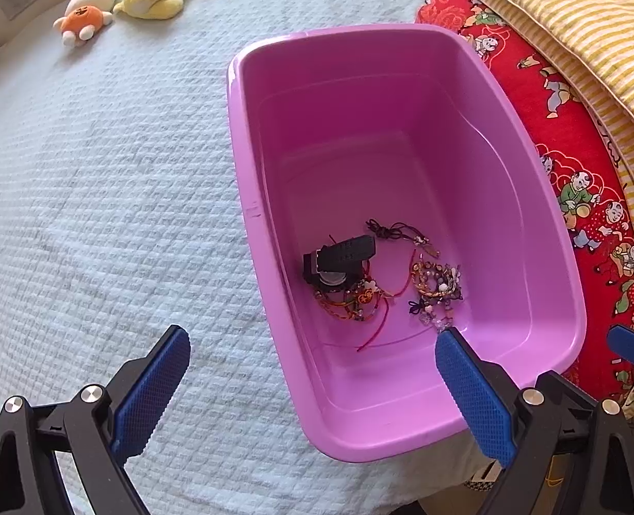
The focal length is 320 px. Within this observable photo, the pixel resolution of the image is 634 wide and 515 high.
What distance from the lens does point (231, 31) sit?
1.521 feet

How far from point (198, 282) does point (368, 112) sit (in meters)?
0.309

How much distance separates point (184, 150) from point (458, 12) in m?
0.439

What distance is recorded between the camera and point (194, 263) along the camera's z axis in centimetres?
38.9

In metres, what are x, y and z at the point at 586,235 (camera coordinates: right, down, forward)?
(0.264, -0.017, 0.226)

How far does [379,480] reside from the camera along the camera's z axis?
339 millimetres

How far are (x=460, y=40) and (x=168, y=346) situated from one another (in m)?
0.365

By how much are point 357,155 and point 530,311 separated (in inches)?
11.74

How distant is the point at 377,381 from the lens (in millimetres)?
353

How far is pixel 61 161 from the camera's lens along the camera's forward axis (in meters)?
0.410

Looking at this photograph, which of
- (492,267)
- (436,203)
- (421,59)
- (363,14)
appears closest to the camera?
(421,59)

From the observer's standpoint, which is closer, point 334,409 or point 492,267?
point 334,409

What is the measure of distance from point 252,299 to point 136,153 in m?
0.289

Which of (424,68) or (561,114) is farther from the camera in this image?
(424,68)

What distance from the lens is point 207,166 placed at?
1.354 feet

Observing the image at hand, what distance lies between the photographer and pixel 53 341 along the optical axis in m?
0.359

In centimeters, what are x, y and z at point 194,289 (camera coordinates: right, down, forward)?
(-15.6, 4.2, 38.3)

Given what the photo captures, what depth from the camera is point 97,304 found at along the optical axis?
1.218 feet

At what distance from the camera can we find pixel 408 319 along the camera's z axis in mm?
383

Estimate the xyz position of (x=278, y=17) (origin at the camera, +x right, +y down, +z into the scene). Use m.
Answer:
(-0.072, -0.449, 0.467)

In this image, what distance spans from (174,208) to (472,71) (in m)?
0.405

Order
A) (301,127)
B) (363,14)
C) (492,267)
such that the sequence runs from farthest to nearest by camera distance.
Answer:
(363,14)
(301,127)
(492,267)
